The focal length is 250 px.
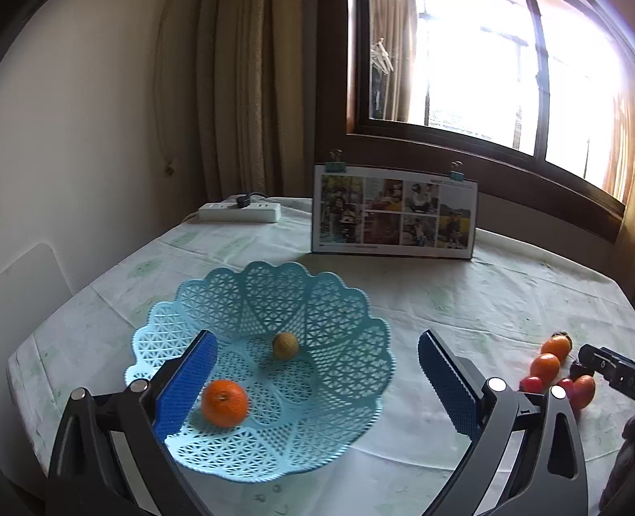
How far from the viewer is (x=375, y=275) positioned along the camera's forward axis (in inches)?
14.08

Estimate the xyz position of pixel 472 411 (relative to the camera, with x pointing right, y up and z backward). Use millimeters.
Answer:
(49, -48, -57)

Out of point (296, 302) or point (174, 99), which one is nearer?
point (296, 302)

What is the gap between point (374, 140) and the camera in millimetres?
737

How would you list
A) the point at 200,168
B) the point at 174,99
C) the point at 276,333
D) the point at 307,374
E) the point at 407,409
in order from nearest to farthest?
the point at 407,409 < the point at 307,374 < the point at 276,333 < the point at 174,99 < the point at 200,168

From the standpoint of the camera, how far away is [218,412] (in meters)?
0.147

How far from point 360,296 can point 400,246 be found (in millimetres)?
206

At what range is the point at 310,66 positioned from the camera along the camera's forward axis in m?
0.669

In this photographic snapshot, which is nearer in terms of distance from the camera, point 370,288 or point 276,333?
point 276,333

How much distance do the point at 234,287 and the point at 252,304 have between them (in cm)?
2.7

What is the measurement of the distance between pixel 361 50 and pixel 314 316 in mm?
934

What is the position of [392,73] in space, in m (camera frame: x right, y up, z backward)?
(0.318, 0.788, -0.819)

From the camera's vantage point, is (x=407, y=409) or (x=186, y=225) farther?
(x=186, y=225)

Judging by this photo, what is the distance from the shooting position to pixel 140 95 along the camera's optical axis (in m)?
0.497

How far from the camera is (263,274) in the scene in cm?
26.9

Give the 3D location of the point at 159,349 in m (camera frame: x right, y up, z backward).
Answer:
(-0.144, -0.083, -0.185)

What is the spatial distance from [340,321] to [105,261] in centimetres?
72.7

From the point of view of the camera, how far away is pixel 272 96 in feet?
2.183

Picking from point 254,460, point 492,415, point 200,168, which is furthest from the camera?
point 200,168

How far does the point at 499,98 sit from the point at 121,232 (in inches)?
56.52

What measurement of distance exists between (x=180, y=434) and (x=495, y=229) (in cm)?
90.2

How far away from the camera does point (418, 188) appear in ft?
1.233

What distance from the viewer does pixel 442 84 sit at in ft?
2.449
